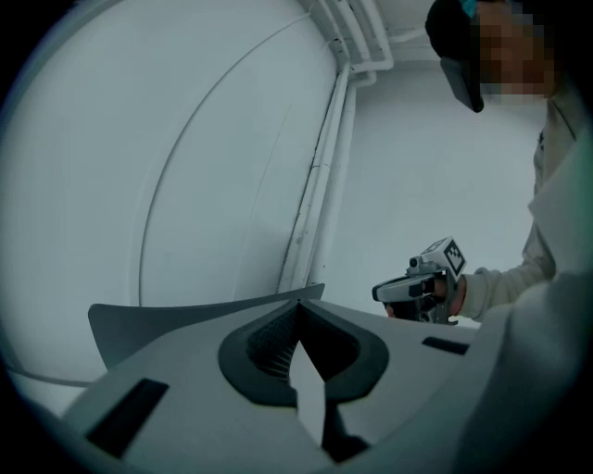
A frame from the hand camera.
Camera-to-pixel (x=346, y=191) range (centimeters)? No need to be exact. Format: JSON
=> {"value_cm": 105}
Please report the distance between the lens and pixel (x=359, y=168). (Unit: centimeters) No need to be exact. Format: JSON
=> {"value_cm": 108}
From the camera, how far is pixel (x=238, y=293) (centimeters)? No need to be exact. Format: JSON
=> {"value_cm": 50}
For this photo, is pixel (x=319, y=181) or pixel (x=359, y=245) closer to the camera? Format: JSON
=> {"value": "pixel (x=319, y=181)"}
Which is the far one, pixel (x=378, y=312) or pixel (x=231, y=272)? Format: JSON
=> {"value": "pixel (x=378, y=312)"}
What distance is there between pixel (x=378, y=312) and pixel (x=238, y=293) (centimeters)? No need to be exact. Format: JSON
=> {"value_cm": 89}
